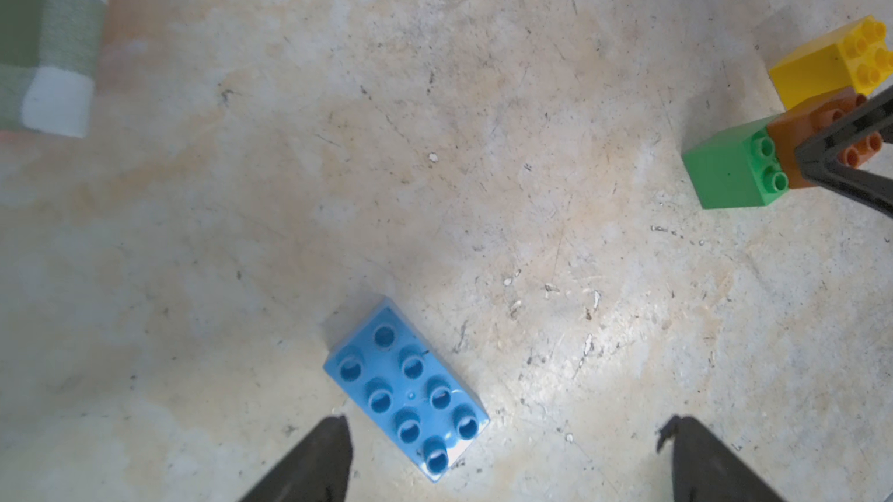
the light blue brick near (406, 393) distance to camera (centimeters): 15
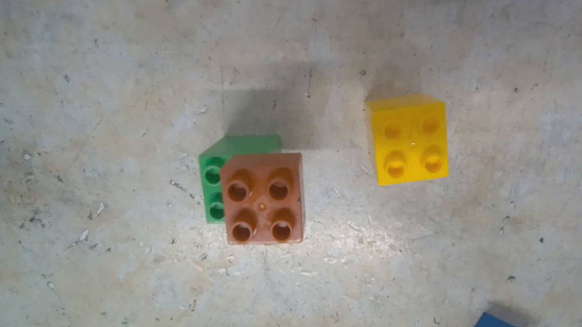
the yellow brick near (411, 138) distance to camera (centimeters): 15
